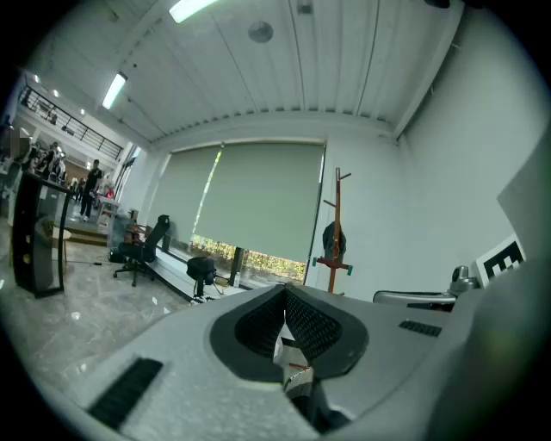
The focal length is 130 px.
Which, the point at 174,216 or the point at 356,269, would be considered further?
the point at 174,216

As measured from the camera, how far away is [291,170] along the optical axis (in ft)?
5.46

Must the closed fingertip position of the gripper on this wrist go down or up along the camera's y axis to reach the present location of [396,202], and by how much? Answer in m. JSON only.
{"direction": "up", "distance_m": 0.248}

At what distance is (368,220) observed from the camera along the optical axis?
1179mm

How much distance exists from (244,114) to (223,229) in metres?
1.83

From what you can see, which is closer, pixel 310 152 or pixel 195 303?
pixel 195 303

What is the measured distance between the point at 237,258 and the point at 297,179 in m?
1.28

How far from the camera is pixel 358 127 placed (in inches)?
53.06

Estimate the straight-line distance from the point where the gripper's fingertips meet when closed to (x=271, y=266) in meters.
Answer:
1.60

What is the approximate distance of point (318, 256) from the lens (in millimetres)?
1229

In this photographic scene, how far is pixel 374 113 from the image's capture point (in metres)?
1.22

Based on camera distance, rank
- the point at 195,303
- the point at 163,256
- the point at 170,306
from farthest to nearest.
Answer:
1. the point at 163,256
2. the point at 170,306
3. the point at 195,303

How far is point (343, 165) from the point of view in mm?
1354

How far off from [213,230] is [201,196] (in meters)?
0.62

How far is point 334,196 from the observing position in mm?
1310

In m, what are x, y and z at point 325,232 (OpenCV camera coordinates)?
(0.316, 0.081, 0.893)

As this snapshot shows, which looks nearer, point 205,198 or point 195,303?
point 195,303

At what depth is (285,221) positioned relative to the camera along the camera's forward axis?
153.6cm

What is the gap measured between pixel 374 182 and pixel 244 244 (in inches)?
66.44

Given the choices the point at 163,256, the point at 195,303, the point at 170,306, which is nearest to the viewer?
the point at 195,303

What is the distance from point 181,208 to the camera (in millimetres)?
1907

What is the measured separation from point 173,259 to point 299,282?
2009mm

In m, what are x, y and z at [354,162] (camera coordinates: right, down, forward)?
(0.863, -0.683, 1.333)

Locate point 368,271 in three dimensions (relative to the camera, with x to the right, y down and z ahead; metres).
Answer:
(0.854, 0.498, 1.086)

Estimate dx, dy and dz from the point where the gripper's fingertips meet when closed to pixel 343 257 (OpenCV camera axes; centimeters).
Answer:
(38.2, 17.4, 64.2)

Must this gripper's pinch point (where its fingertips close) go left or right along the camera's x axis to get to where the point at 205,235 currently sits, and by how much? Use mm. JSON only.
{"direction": "left", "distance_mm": 1078}

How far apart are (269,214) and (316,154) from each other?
1.05 meters
